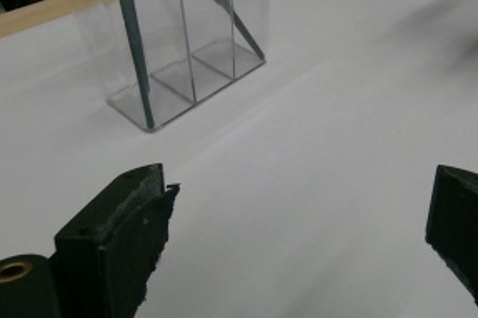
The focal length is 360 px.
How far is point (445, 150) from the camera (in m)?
0.257
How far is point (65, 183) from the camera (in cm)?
22.4
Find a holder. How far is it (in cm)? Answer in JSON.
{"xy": [172, 19], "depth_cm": 21.5}
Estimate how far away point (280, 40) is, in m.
0.344
